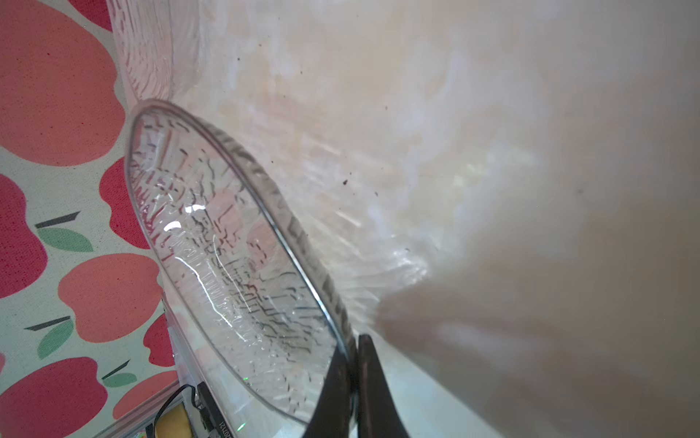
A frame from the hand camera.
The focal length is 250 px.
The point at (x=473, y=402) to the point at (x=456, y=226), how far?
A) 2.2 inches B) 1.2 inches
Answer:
A)
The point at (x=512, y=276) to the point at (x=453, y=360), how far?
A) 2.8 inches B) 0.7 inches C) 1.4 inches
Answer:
C)
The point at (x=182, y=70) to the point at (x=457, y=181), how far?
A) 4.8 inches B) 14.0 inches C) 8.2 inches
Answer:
C)
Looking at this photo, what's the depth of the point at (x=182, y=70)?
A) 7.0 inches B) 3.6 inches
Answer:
A)
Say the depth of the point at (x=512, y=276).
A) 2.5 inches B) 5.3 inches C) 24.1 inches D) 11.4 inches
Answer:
A)
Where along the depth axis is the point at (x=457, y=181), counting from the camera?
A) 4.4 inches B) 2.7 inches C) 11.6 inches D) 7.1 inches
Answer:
B)
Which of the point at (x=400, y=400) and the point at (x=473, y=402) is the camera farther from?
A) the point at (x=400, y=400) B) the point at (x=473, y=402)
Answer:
A)
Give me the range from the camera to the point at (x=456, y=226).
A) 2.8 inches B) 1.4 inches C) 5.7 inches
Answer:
A)
